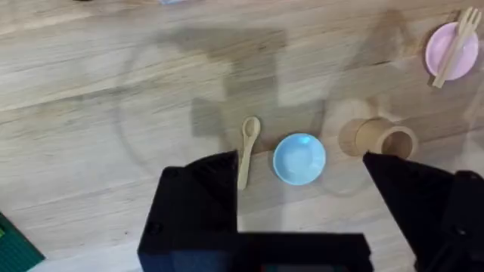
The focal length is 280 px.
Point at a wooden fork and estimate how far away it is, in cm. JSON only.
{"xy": [470, 20], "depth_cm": 37.7}
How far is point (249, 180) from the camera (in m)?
0.42
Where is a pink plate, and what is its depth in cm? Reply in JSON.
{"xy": [441, 38], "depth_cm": 39.3}
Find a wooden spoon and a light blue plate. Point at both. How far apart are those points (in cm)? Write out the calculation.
Wooden spoon: at (251, 127), depth ≈ 39.8 cm
Light blue plate: at (299, 153), depth ≈ 41.1 cm
Offset across the image ≈ 8.2 cm
Depth offset = 41.1 - 39.8 = 1.3 cm
Straight-line distance = √(offset across the image² + depth offset²) = √(8.2² + 1.3²) = 8.3 cm
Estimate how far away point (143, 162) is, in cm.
39.7
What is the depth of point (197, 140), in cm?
39.7
